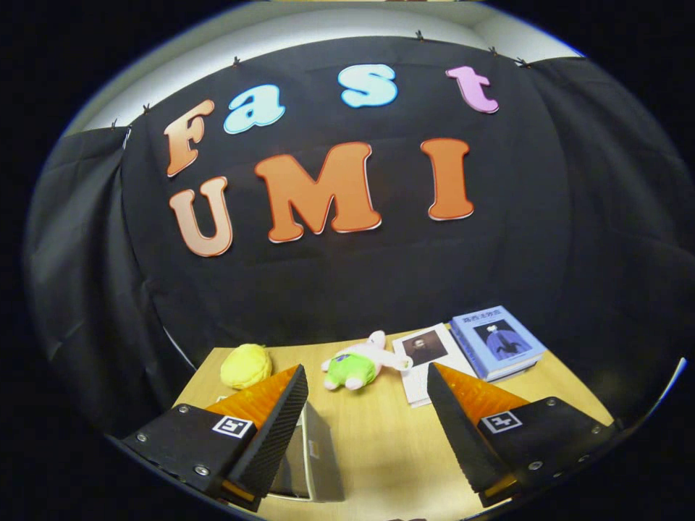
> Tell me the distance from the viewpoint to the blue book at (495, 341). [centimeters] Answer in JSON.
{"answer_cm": 44.8}
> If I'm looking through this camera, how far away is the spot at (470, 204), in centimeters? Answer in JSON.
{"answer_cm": 67.9}
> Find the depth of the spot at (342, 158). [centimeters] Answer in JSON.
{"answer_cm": 66.4}
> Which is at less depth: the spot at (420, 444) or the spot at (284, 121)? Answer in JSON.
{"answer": "spot at (420, 444)"}
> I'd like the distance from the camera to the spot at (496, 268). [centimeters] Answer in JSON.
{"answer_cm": 73.4}
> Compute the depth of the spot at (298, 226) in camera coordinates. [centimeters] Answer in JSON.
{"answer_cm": 73.2}
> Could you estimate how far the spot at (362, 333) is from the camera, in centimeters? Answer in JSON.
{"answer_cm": 83.5}
